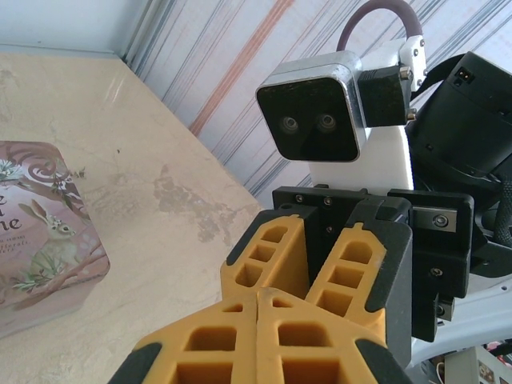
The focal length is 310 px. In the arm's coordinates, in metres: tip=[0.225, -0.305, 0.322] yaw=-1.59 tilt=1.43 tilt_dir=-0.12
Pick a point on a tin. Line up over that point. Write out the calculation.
Tin: pixel (40, 232)
Where the gripper would land: below the picture
Gap right in the picture ≈ -0.093 m
Gap up in the picture ≈ 0.153 m
Picture right, in the arm's axes = (cos(yaw), sin(yaw)) = (cos(-1.59), sin(-1.59)) = (-0.019, -1.000)
Picture up, in the arm's axes = (-sin(yaw), cos(yaw)) = (1.000, -0.019)
Move = gap right · picture right + gap up · picture up = -0.093 · (-0.019, -1.000) + 0.153 · (1.000, -0.019) = (0.155, 0.090) m
Target = tip + move = (0.225, -0.305) + (0.155, 0.090) = (0.380, -0.215) m
Length of the move = √(0.155² + 0.090²) = 0.179 m
Lined up already (within 0.02 m)? 0.179 ≥ 0.02, so no
